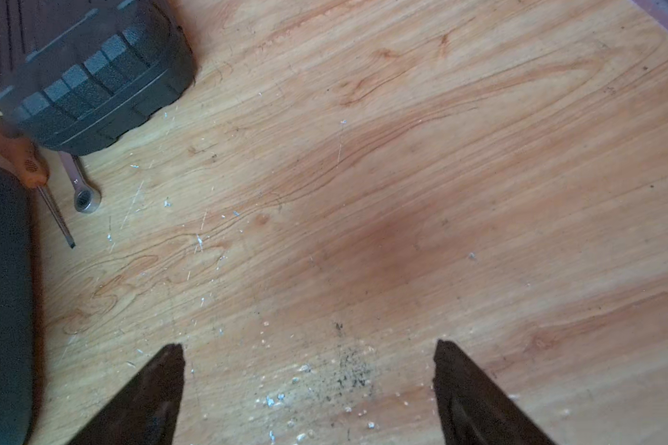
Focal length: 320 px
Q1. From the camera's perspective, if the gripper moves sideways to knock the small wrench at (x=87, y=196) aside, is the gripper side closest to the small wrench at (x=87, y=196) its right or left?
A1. Left

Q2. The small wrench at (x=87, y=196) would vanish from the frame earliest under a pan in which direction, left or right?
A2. Right

